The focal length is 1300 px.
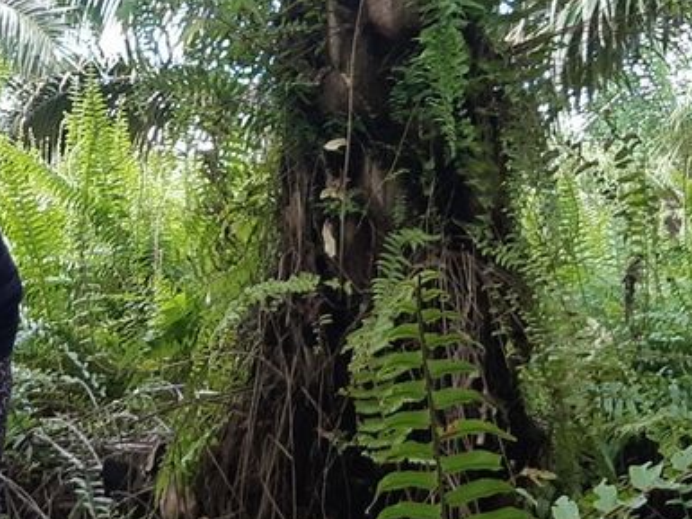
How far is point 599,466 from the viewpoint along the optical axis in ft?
10.2

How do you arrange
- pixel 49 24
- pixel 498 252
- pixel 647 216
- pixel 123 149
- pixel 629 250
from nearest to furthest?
pixel 498 252 → pixel 647 216 → pixel 629 250 → pixel 123 149 → pixel 49 24

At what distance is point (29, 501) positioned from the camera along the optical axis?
3.78 meters

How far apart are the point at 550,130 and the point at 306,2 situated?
2.03 ft

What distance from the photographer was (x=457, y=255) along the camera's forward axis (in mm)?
2936

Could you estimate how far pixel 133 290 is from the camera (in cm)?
484

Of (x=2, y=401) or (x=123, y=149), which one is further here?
(x=123, y=149)

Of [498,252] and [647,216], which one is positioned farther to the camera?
[647,216]

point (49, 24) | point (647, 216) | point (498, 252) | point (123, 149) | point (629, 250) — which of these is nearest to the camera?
point (498, 252)

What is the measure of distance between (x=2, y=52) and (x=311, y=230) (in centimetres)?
1271

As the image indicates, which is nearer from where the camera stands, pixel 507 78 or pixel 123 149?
pixel 507 78

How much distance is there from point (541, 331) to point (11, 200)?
2498 millimetres

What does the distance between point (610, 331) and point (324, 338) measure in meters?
1.06

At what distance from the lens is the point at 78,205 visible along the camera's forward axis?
497cm

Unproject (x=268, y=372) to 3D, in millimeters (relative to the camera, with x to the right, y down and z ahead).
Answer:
(-177, 259, 2979)

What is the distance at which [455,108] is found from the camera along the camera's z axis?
282 cm

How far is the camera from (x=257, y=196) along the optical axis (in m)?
3.06

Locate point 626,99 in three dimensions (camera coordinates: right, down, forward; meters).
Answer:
(0.81, -0.47, 4.07)

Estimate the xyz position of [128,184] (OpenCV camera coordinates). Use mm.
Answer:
(-860, -303, 5121)

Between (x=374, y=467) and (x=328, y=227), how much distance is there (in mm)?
547

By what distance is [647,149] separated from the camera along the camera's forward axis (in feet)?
11.5

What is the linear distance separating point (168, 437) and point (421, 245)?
975mm

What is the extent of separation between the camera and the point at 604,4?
926cm
